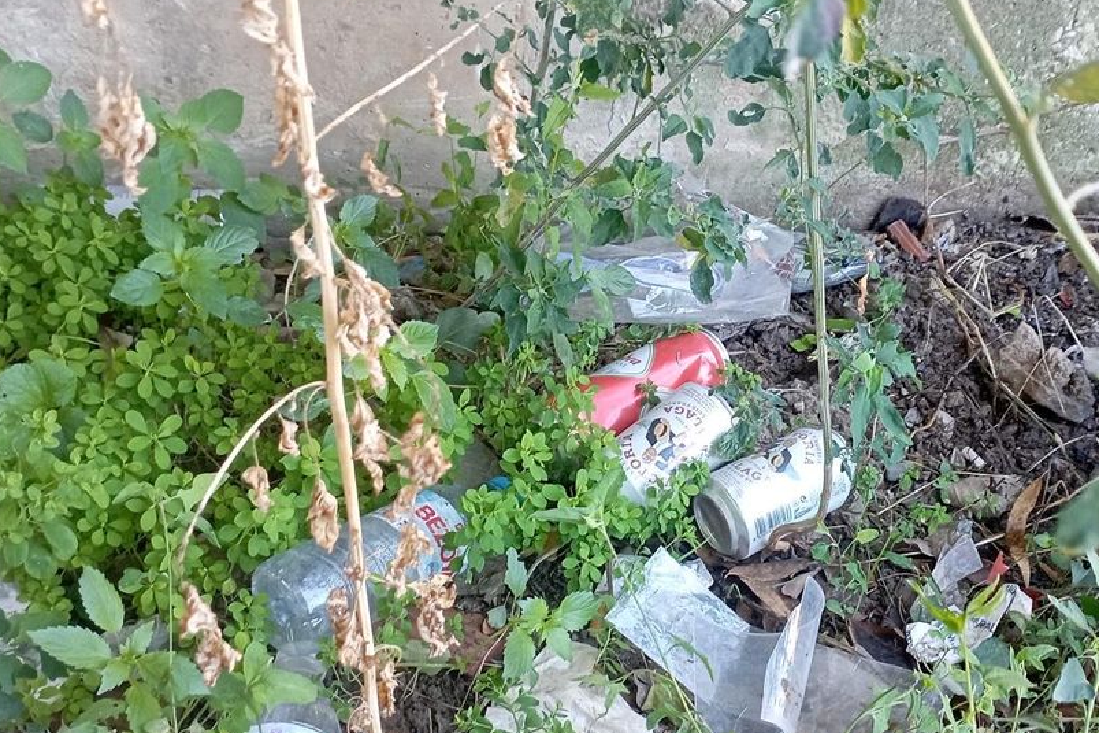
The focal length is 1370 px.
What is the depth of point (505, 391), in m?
0.964
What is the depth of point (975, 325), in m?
1.154
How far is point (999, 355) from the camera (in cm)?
113.1
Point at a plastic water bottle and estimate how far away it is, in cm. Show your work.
Position in the image: (382, 544)
Endpoints: (270, 630), (494, 462)
Size in the image = √((494 - 270)² + (630 - 462)²) = 280 px
Real size ≈ 18.7 cm
Distance = focal length × real size / size in the image = 1370 × 18.7 / 280 = 91.5 cm
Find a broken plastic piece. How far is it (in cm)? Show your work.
Position in the image: (678, 270)
Endpoints: (561, 256), (791, 273)
Size in the image = √((791 - 561)² + (273 - 256)²) = 231 px
Real size ≈ 18.9 cm
Distance = focal length × real size / size in the image = 1370 × 18.9 / 231 = 112.1 cm
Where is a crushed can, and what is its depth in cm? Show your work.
Position in the image: (768, 493)
Endpoints: (702, 532), (842, 450)
Size in the image = √((842 - 702)² + (532 - 450)²) = 162 px
Real size ≈ 11.8 cm
Distance = focal length × real size / size in the image = 1370 × 11.8 / 162 = 99.8 cm
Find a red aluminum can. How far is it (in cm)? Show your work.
Position in the image: (654, 370)
Endpoints: (594, 404), (721, 344)
Size in the image = √((721 - 594)² + (404 - 344)²) = 140 px
Real size ≈ 10.7 cm
Distance = focal length × real size / size in the image = 1370 × 10.7 / 140 = 104.7 cm
